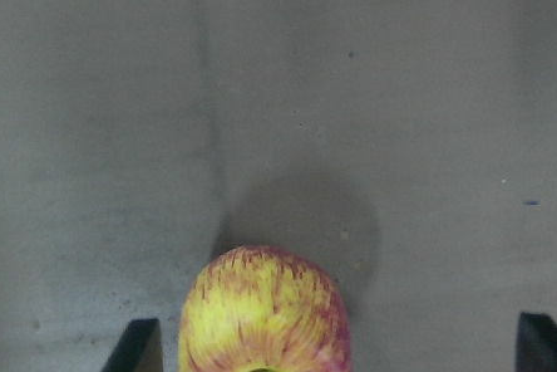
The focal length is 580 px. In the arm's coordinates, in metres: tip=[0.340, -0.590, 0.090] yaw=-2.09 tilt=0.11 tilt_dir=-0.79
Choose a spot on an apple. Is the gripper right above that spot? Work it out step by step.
Apple: pixel (262, 334)
Spot straight below the gripper: (322, 282)
Gap right in the image ~ -0.021 m
Gap up in the image ~ -0.011 m
Image right, in the arm's axes = (cos(yaw), sin(yaw)) = (cos(-2.09), sin(-2.09)) = (-0.496, -0.868)
Image up, in the arm's axes = (-sin(yaw), cos(yaw)) = (0.868, -0.496)
Move = gap right * image right + gap up * image up = -0.021 * (-0.496, -0.868) + (-0.011) * (0.868, -0.496) = (0.001, 0.024) m
Goal = tip + move = (0.340, -0.590) + (0.001, 0.024) = (0.341, -0.566) m
Distance to move = sqrt(0.001**2 + 0.024**2) = 0.024 m
Lined up (within 0.02 m)? 0.024 >= 0.02, so no
